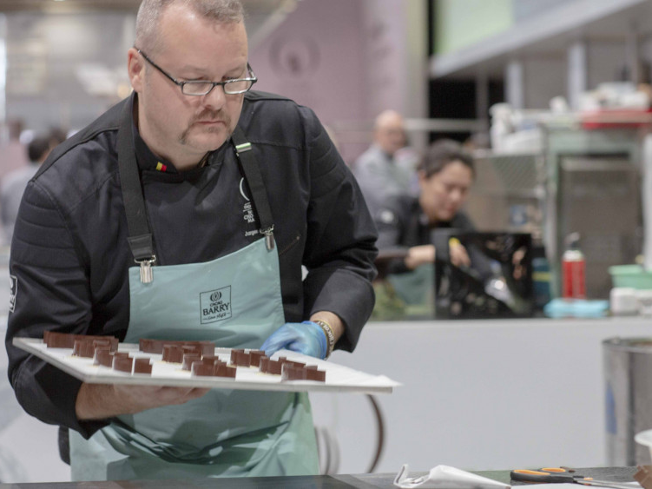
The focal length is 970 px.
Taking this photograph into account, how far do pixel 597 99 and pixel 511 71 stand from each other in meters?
5.78

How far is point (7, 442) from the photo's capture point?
3.07 meters

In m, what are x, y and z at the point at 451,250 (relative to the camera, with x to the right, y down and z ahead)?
(0.43, 0.02, 3.36)

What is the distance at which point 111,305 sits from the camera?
1615 millimetres

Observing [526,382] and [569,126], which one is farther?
[569,126]

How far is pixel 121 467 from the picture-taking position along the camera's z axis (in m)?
1.62

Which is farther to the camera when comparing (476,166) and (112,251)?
(476,166)

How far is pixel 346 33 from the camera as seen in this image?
1311 centimetres

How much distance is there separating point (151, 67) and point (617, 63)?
7.40m

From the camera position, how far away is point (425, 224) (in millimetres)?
4202

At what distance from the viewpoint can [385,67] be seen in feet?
39.2

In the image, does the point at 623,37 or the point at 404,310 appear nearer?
the point at 404,310

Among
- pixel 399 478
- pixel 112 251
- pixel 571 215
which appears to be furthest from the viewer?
pixel 571 215

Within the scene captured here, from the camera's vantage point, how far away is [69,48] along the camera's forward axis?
8.75 meters

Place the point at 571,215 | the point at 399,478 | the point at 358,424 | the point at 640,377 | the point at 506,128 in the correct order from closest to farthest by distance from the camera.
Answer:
the point at 399,478
the point at 640,377
the point at 358,424
the point at 571,215
the point at 506,128

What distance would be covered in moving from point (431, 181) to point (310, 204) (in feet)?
7.77

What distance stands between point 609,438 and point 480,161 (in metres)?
2.85

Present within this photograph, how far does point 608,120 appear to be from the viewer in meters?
4.26

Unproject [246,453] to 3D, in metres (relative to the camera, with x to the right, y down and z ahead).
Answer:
(-0.14, 0.36, 1.65)

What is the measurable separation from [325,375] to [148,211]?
54cm

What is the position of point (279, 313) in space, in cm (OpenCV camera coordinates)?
(-8, 12, 171)

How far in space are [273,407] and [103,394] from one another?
34cm

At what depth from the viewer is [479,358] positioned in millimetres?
3293
